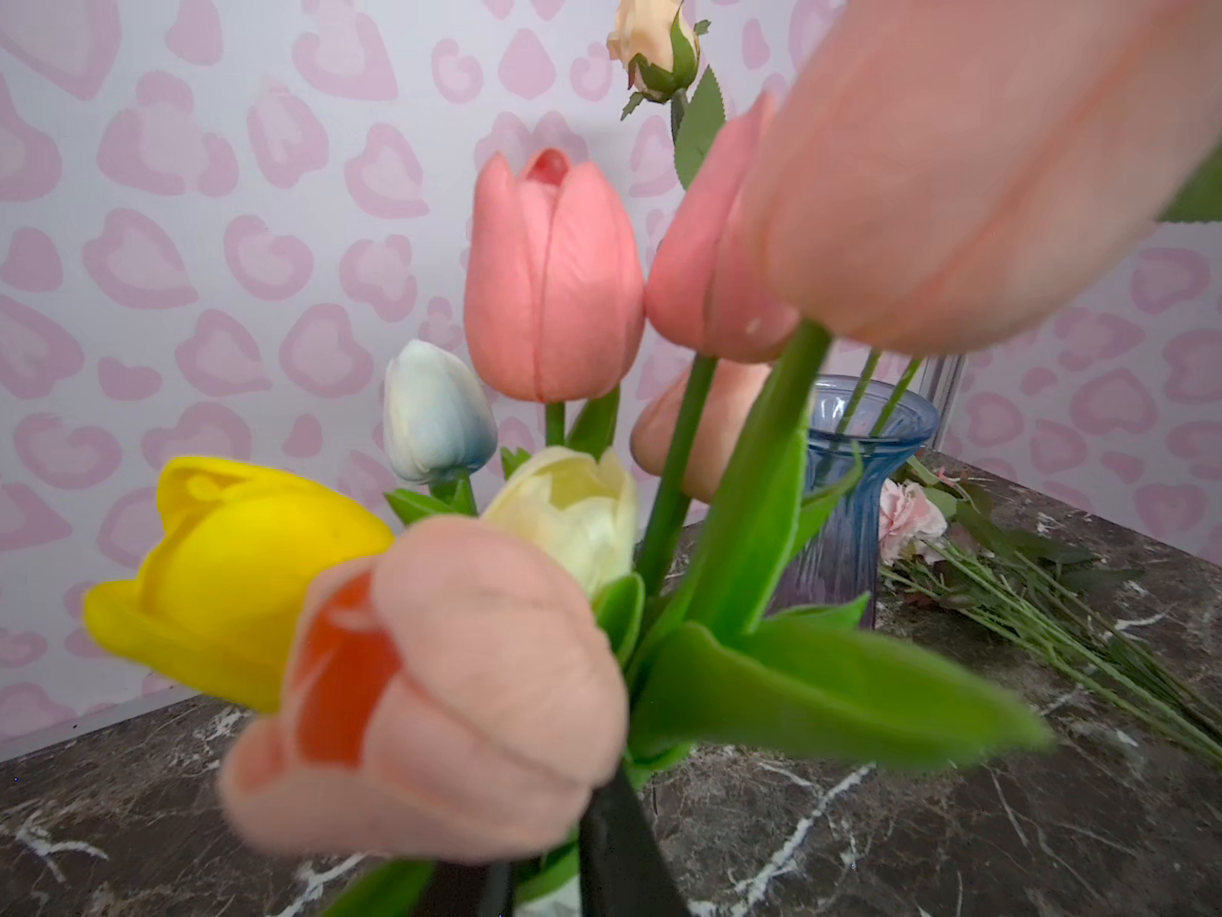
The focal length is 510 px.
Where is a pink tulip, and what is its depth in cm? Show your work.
Position in the image: (551, 316)
Opposite edges: (467, 275), (641, 275)
Span in pixels = 641 - 467 = 174 px
Real span ≈ 3.1 cm
Depth = focal length · real span / span in pixels = 510 · 3.1 / 174 = 9.1 cm
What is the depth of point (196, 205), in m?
0.357
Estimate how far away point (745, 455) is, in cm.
8.7
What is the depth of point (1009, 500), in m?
0.609
